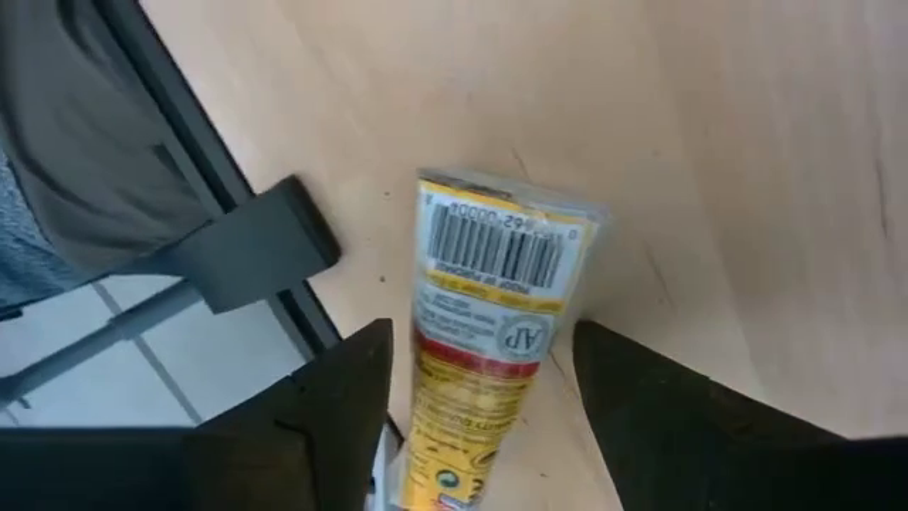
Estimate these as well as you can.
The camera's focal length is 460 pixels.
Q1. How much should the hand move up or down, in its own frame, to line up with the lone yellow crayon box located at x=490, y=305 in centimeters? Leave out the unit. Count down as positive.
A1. -1.4

